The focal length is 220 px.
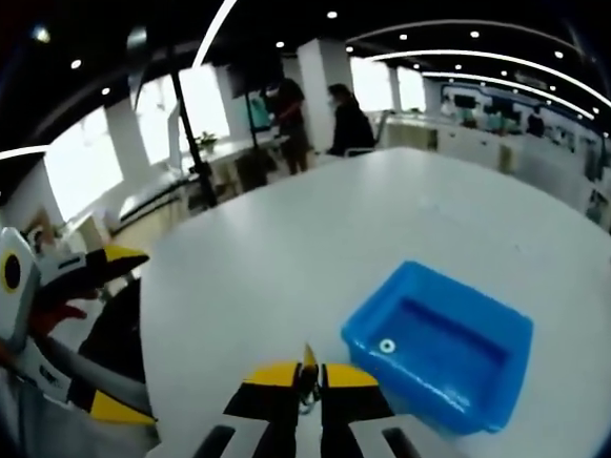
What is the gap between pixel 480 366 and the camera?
5.68 inches

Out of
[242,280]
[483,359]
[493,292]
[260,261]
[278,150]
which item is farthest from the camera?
[278,150]

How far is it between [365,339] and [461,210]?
15.47 inches

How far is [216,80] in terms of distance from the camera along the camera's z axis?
2.96m

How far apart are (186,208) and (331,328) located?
1849mm

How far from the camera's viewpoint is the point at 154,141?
2.81 m

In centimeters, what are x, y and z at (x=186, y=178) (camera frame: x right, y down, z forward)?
(-37.5, -17.0, 62.6)

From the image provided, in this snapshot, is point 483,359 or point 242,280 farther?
point 242,280

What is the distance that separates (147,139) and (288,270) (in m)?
3.81

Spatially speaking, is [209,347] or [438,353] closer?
[438,353]

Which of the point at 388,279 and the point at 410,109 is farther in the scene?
the point at 410,109

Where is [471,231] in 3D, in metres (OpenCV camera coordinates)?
(0.320, -0.004, 0.345)

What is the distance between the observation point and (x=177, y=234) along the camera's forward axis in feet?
1.79

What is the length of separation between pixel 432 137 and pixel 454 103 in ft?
5.97

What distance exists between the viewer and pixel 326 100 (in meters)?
3.24

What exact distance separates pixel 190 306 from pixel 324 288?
0.21 metres

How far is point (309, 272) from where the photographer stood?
0.33 m

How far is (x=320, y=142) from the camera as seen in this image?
3.78 meters

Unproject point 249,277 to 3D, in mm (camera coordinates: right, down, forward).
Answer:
(-89, 77, 341)

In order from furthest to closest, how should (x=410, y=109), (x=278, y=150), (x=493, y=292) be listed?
(x=410, y=109)
(x=278, y=150)
(x=493, y=292)

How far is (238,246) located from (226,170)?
2.44m

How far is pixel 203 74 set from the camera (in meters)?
2.80

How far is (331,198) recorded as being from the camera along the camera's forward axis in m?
0.55
